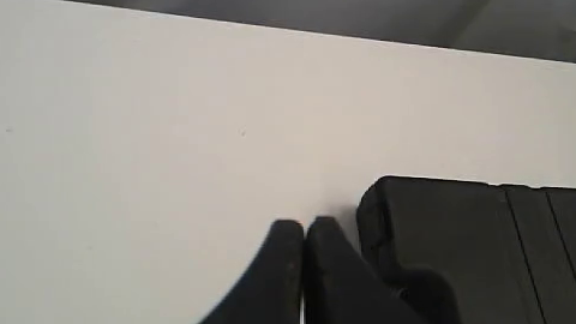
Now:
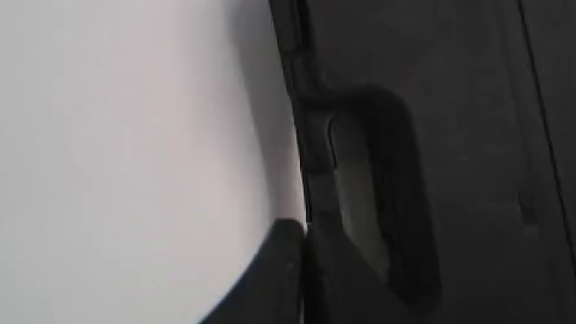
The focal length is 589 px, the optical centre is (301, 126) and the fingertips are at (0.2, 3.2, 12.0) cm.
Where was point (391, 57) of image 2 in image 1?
[441, 253]
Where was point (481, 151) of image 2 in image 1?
[501, 323]
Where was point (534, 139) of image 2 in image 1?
[535, 321]
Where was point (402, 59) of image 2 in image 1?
[447, 255]
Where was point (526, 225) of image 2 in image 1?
out of view
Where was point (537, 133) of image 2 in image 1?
[537, 318]
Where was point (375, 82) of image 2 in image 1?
[430, 267]
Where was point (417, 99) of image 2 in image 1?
[457, 282]
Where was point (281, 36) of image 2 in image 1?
[365, 240]
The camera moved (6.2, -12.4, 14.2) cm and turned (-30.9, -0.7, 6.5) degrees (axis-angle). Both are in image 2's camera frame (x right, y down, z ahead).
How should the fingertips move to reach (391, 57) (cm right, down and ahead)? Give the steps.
Match in image 1: (441, 253)
Lens distortion: small
Corrected for the turn = (441, 253) rotated by (30.9, 0.7, -6.5) degrees = (450, -92)
Shift in y = -92 - 57 = -149 px
Pixels from centre = -92 - 126 = -218 px
Depth = (focal length · move down - pixels from centre · move ahead) / shift = (589 · (-12.4) - (-218) · 14.2) / (-149) = (-7303.6 - (-3095.6)) / (-149) = -4208 / (-149) = 28.2 cm
Right of the camera = (x - centre x) · depth / focal length = (391 - 301) · 28.2 / 589 = 4.3 cm
Down from the camera = (y - centre y) · depth / focal length = (57 - 126) · 28.2 / 589 = -3.3 cm
Offset = (right, down, depth) - fingertips = (4.3, -3.3, 28.2) - (0.2, 3.2, 12.0) = (4.1, -6.5, 16.2) cm
Between the fingers? no
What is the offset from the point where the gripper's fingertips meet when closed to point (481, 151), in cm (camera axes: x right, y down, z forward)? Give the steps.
Match in image 1: (501, 323)
Lens distortion: small
Corrected for the turn = (501, 323) rotated by (30.9, 0.7, -6.5) degrees = (508, -27)
Shift in y = -27 - 151 = -178 px
Pixels from centre = -27 - 126 = -153 px
Depth = (focal length · move down - pixels from centre · move ahead) / shift = (589 · (-12.4) - (-153) · 14.2) / (-178) = (-7303.6 - (-2172.6)) / (-178) = -5131 / (-178) = 28.8 cm
Right of the camera = (x - centre x) · depth / focal length = (481 - 301) · 28.8 / 589 = 8.8 cm
Down from the camera = (y - centre y) · depth / focal length = (151 - 126) · 28.8 / 589 = 1.2 cm
Offset = (right, down, depth) - fingertips = (8.8, 1.2, 28.8) - (0.2, 3.2, 12.0) = (8.6, -2.0, 16.8) cm
Between the fingers? no
